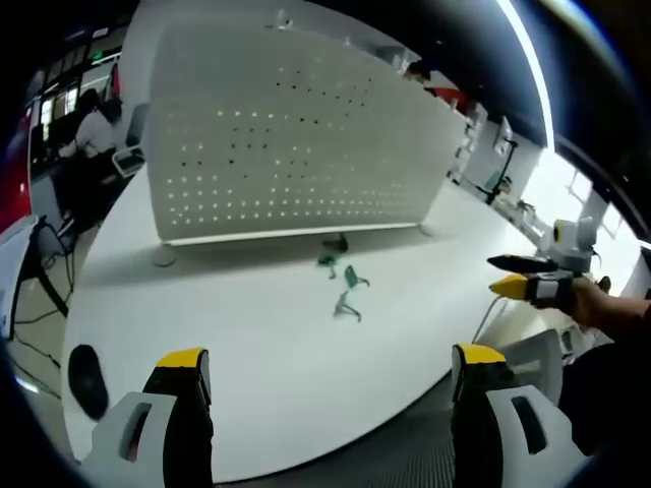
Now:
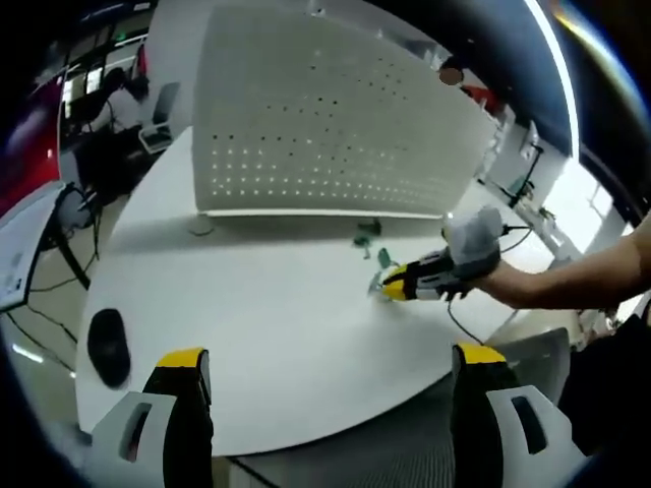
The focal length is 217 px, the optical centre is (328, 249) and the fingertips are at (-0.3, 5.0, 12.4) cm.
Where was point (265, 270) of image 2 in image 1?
[228, 299]
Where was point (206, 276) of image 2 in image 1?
[171, 308]
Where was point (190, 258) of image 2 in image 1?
[157, 290]
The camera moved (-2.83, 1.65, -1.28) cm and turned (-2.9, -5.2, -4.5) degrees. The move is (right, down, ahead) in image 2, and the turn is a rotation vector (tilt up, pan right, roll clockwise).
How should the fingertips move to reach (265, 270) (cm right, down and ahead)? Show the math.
Match in image 1: (228, 299)
Lens distortion: too large to triangulate
Depth by eye ~ 31.1 cm
Right of the camera ~ -9.3 cm
Down from the camera ~ 3.2 cm
From the fingertips = (right, down, depth) - fingertips = (-9.3, 3.2, 31.1) - (-0.3, 5.0, 12.4) = (-9.0, -1.8, 18.7) cm
Between the fingers? no
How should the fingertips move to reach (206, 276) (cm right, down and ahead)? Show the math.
Match in image 1: (171, 308)
Lens distortion: too large to triangulate
Depth by eye ~ 27.3 cm
Right of the camera ~ -17.4 cm
Down from the camera ~ 3.8 cm
From the fingertips = (right, down, depth) - fingertips = (-17.4, 3.8, 27.3) - (-0.3, 5.0, 12.4) = (-17.1, -1.2, 14.9) cm
Between the fingers? no
